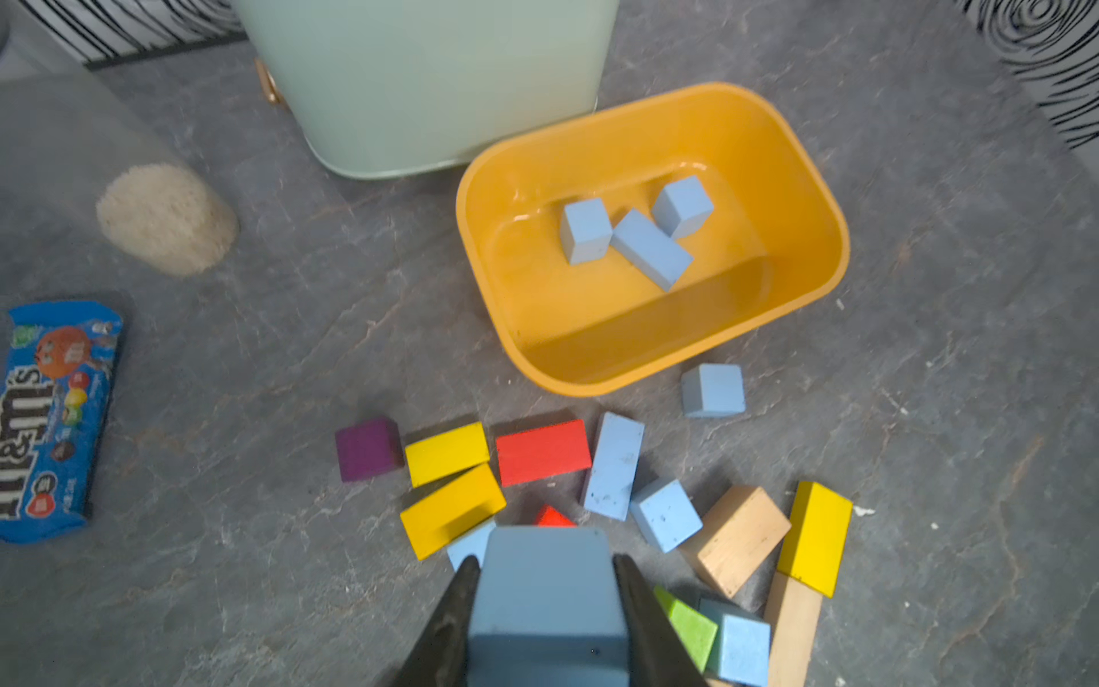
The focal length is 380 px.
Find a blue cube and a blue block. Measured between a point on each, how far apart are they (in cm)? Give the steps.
Blue cube: at (684, 206), depth ≈ 28.8 cm
Blue block: at (608, 485), depth ≈ 24.9 cm
Offset across the image ≈ 19.3 cm
Depth offset = 28.8 - 24.9 = 3.9 cm
Distance = sqrt(offset across the image^2 + depth offset^2) = sqrt(19.3^2 + 3.9^2) = 19.7 cm
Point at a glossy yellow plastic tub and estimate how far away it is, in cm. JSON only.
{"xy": [589, 325], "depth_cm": 28.8}
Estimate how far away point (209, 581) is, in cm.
22.7
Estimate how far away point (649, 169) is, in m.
0.32
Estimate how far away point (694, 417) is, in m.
0.28
